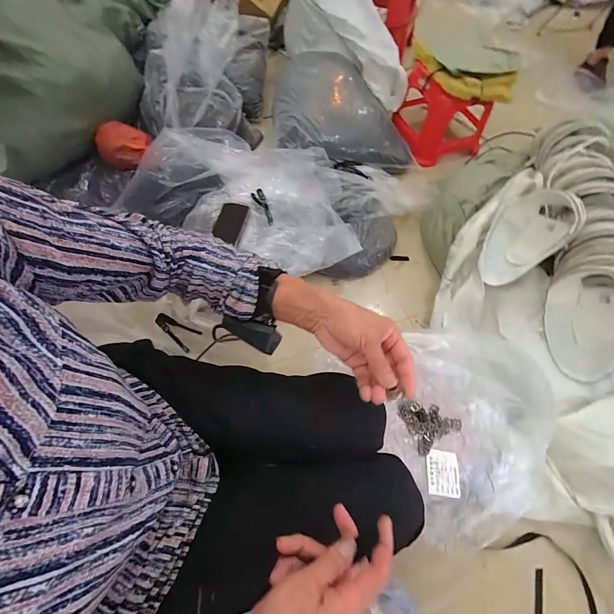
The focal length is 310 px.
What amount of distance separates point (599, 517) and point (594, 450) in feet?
0.451

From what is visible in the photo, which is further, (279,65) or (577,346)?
(279,65)

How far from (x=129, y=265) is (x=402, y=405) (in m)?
0.552

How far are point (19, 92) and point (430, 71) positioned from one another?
4.306 feet

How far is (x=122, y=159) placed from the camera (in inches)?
40.46

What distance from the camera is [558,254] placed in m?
0.779

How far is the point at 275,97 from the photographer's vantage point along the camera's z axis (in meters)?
1.309

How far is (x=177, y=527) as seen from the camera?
34.0cm

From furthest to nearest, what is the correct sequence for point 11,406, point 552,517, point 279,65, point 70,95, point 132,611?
point 279,65, point 70,95, point 552,517, point 132,611, point 11,406

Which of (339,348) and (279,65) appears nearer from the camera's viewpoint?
(339,348)

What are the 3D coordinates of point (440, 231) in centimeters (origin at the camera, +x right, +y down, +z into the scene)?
(42.1, -23.9, 98.8)

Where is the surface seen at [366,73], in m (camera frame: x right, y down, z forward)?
(0.232, -0.918, 1.236)

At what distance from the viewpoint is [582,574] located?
26.29 inches

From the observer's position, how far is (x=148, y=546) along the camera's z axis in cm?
31.8

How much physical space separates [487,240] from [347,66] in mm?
917

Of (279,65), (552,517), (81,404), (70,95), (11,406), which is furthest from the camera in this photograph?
(279,65)

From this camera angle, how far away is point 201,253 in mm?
358

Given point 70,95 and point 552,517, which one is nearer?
point 552,517

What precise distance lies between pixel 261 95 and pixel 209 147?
53.5 centimetres

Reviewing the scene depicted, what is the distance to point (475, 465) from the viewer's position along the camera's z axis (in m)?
0.574

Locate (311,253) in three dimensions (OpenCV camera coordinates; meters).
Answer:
(0.012, -0.143, 0.842)

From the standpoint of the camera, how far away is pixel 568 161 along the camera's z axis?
0.863m

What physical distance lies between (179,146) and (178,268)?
2.636ft
